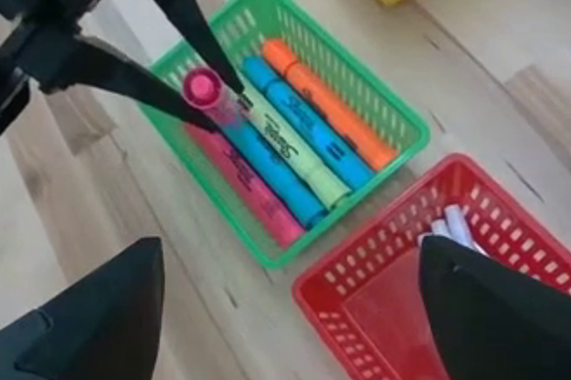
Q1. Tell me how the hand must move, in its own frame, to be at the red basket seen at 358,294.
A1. right by 5.8 cm, down by 13.2 cm, forward by 18.1 cm

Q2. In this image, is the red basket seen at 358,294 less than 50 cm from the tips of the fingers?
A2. yes

